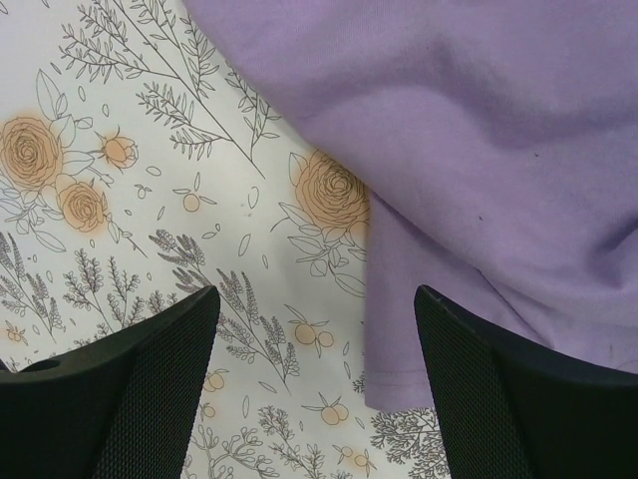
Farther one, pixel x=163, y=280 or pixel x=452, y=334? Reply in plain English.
Pixel x=163, y=280, I'd say.
